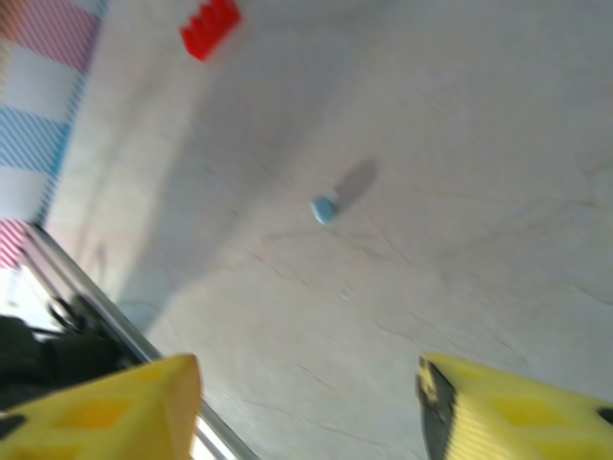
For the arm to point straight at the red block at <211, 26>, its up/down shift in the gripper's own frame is 3.6 inches up.
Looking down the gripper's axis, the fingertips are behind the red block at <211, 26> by 14.0 inches.
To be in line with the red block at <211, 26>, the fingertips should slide 3.7 inches to the left.
